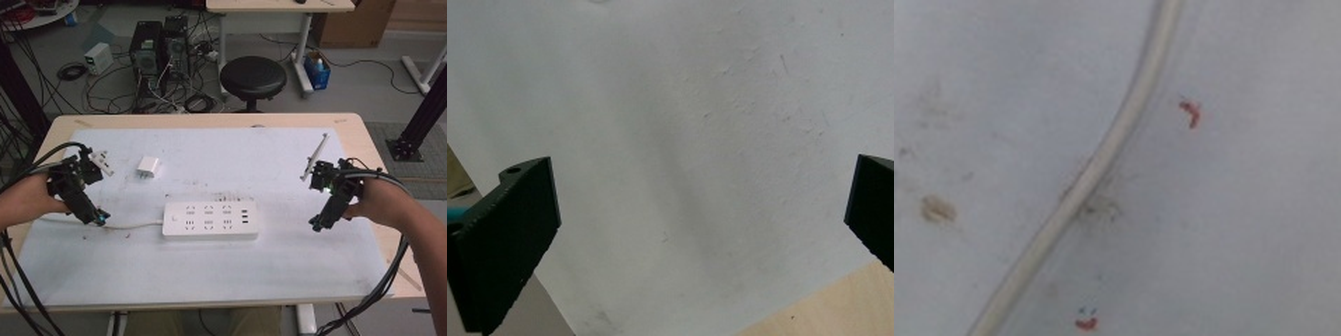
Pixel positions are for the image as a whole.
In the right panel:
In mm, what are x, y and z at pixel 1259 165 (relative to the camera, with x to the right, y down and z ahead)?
(55, -1, 221)

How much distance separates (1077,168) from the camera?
224 mm

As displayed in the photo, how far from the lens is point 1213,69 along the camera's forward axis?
8.62 inches

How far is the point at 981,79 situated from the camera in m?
0.22

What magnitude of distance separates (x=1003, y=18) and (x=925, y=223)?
92mm

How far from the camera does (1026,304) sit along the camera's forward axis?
0.23 metres

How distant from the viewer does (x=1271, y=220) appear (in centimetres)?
22.3

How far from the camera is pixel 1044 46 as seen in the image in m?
0.22

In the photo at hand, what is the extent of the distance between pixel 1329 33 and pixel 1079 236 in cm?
12.5

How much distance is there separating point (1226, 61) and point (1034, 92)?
0.08 metres

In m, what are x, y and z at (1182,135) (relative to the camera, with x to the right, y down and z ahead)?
(0.026, -0.013, 0.221)

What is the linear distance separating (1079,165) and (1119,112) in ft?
0.09

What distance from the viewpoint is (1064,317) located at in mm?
229

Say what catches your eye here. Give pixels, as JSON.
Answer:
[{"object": "white cable", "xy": [1127, 122]}]

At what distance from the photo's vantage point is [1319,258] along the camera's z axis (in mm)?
223
